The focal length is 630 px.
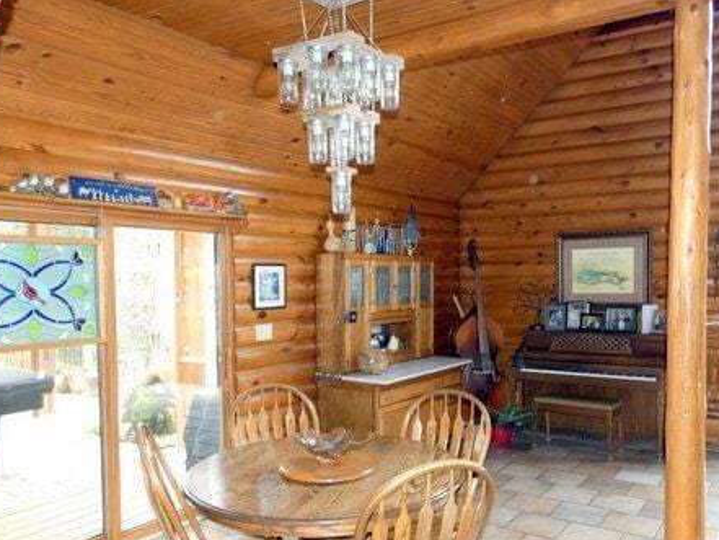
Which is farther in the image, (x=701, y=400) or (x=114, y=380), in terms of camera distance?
(x=114, y=380)

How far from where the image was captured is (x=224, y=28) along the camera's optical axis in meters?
3.41

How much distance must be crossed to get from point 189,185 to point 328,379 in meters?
1.74

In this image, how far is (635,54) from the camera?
5583mm

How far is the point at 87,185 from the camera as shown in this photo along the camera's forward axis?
11.1 feet

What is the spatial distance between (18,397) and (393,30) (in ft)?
9.48

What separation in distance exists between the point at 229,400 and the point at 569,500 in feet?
7.95

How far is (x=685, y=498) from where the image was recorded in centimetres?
247

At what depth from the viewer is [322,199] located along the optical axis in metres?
4.98

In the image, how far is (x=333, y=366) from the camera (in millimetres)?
4762

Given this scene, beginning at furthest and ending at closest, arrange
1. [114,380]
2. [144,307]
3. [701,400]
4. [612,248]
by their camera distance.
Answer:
[612,248] → [144,307] → [114,380] → [701,400]

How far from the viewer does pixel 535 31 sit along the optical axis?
10.5ft

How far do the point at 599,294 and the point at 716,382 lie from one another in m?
1.25

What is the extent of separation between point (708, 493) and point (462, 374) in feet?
7.12

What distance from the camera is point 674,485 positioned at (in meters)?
2.51

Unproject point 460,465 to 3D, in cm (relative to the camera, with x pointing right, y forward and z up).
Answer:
(31, 189, -61)

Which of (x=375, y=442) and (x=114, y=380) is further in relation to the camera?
(x=114, y=380)

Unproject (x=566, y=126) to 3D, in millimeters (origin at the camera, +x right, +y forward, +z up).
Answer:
(1991, 5994, 1369)

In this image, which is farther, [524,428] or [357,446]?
[524,428]

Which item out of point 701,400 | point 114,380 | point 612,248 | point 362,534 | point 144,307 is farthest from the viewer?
point 612,248

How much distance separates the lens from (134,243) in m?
4.10

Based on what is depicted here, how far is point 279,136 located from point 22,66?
5.54ft

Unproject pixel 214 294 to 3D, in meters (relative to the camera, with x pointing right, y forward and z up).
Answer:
(-0.96, 4.24, -0.17)
